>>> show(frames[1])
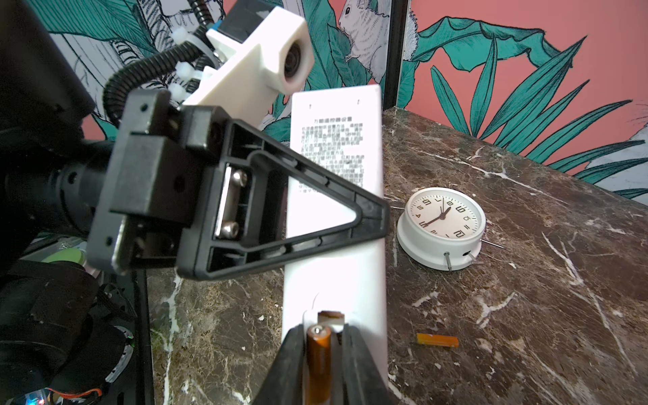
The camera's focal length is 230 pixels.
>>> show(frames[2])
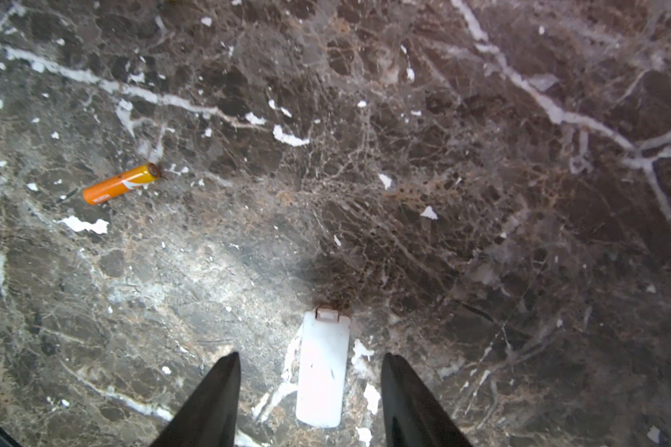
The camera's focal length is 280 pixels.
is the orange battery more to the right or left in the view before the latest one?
right
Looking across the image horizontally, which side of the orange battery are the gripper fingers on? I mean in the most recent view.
right
